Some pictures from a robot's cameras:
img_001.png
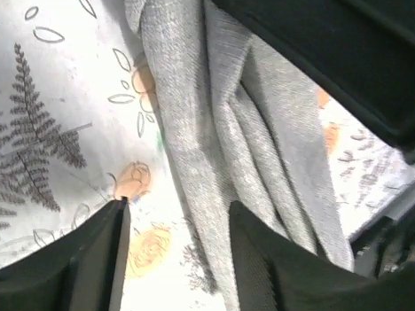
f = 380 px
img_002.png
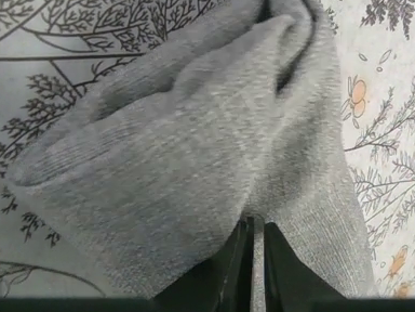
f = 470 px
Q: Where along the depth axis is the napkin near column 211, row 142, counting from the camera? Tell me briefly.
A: 10.9 centimetres or so.
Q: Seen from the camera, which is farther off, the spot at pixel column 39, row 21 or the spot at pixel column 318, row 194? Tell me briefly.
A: The spot at pixel column 318, row 194 is further away.
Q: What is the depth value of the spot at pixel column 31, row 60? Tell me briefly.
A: 10.1 centimetres.
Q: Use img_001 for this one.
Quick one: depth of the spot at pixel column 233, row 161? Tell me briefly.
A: Around 18.3 centimetres.
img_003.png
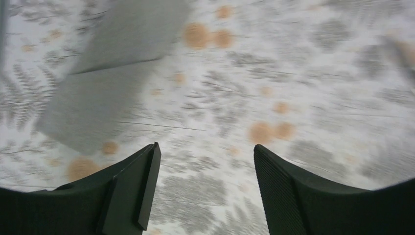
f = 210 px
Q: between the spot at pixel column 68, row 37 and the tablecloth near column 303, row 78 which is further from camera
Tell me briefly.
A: I think the tablecloth near column 303, row 78.
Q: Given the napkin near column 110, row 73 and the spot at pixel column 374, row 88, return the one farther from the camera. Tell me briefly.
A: The more distant is the spot at pixel column 374, row 88.
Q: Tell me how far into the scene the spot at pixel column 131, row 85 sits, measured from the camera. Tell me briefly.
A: It's roughly 30.6 centimetres from the lens.
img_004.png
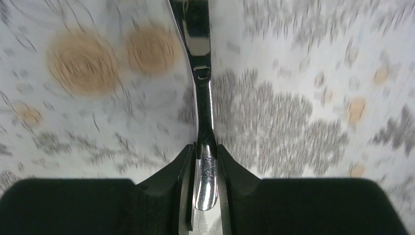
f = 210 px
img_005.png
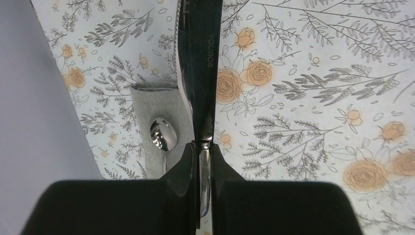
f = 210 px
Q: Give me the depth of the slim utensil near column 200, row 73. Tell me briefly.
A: 11.4 centimetres from the camera.
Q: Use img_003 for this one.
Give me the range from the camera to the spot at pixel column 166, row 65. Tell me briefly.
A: Depth: 31.0 centimetres.
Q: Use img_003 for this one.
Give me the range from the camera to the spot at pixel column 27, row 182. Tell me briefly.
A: 30.3 centimetres from the camera.
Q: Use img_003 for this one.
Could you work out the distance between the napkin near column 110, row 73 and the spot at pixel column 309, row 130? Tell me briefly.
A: It comes to 32.8 centimetres.
